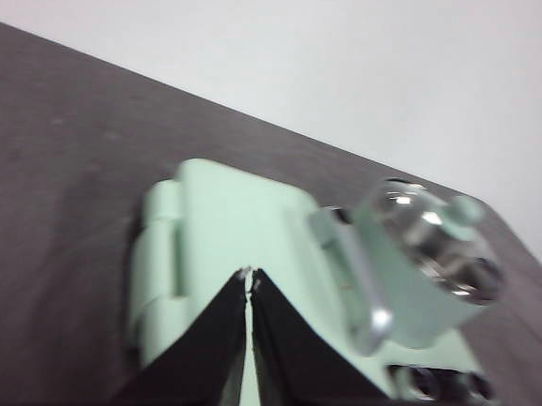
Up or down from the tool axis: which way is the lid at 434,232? down
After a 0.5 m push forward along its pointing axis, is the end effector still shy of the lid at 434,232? no
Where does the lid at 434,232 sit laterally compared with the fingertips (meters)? 0.182 m to the right
